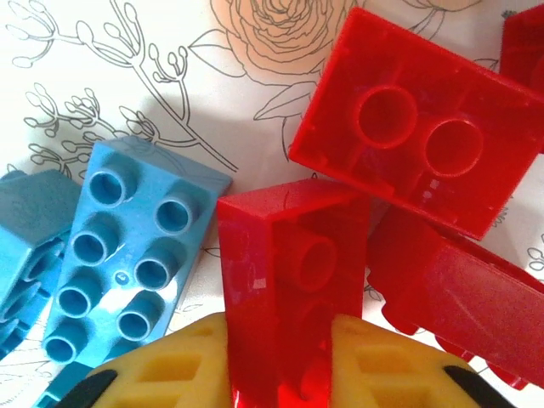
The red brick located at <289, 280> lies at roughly 7.4 cm from the camera.
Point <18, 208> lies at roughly 7.6 cm from the camera.
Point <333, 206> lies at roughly 8.2 cm from the camera.
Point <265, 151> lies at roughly 9.4 cm from the camera.
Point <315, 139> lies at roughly 7.0 cm from the camera.
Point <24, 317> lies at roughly 11.1 cm from the camera.
